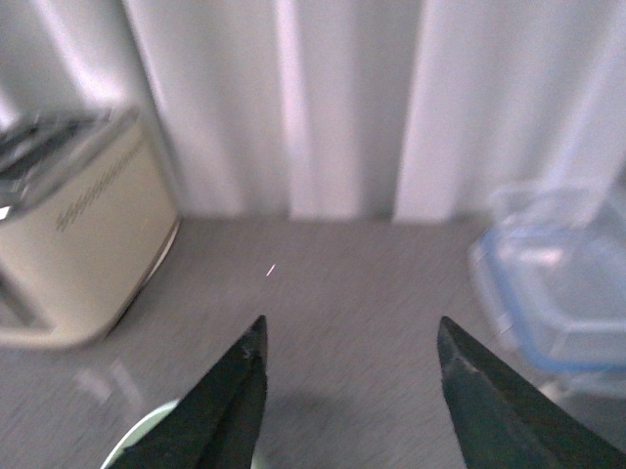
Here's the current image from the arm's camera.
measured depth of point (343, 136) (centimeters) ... 45.3
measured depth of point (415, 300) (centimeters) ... 43.4
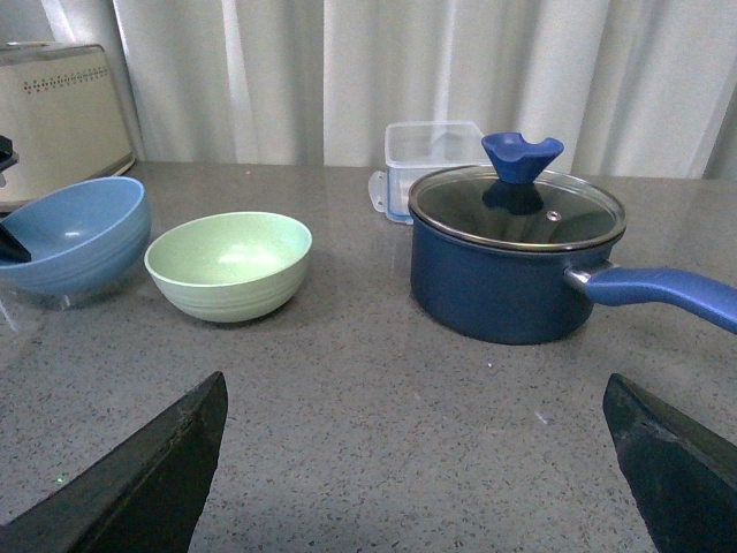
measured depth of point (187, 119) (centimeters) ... 74.0
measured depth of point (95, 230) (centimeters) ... 46.5
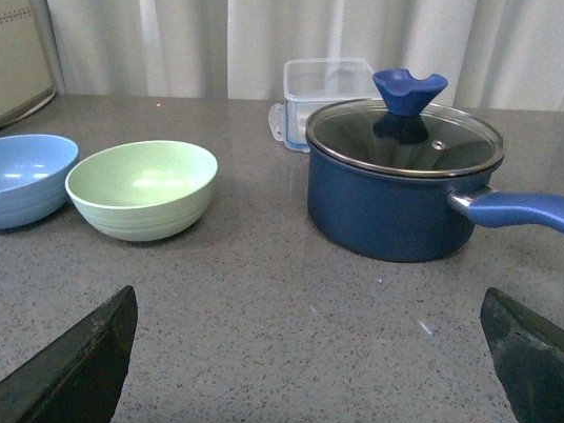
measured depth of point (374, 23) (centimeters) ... 66.2
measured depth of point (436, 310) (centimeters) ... 31.6
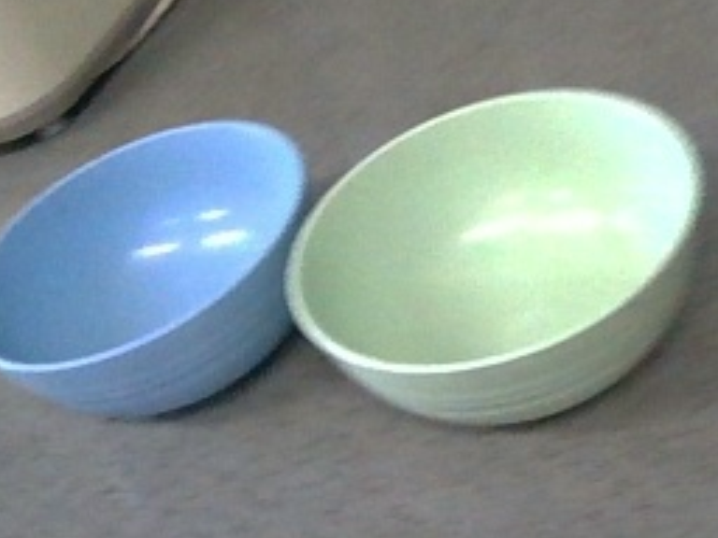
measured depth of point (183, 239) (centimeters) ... 47.9
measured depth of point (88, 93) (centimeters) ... 67.7
